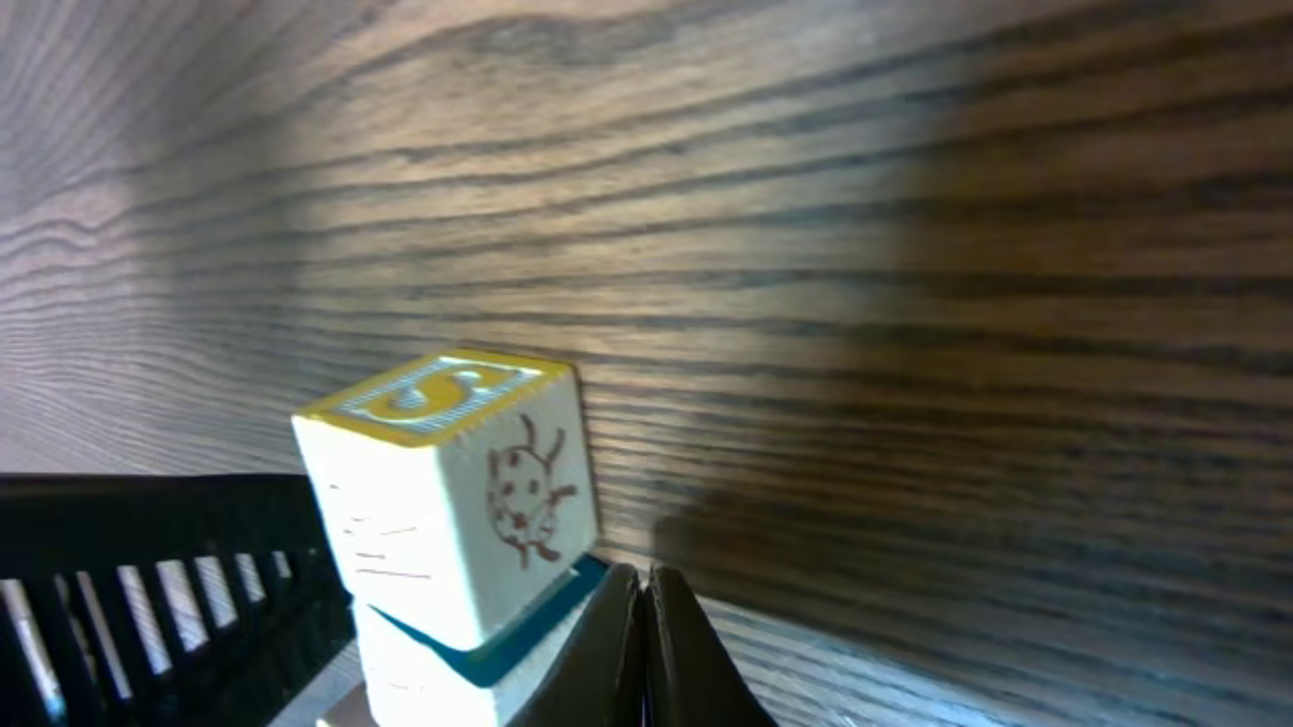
the W-sided cube real width:
3.9 cm
